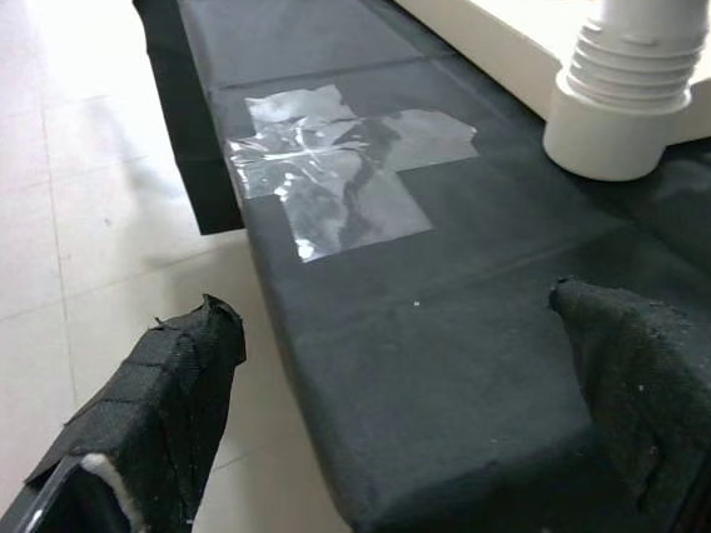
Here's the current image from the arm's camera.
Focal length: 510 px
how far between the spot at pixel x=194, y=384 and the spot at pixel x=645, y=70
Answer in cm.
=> Approximately 19.7 centimeters.
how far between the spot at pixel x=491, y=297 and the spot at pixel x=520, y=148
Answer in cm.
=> Approximately 10.2 centimeters.
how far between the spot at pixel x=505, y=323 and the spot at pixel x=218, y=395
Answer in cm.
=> Approximately 10.6 centimeters.
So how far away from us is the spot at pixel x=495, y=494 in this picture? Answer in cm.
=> Approximately 13.5 centimeters.
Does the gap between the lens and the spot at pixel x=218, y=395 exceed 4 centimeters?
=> Yep.
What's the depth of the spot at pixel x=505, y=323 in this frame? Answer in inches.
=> Approximately 6.6 inches.
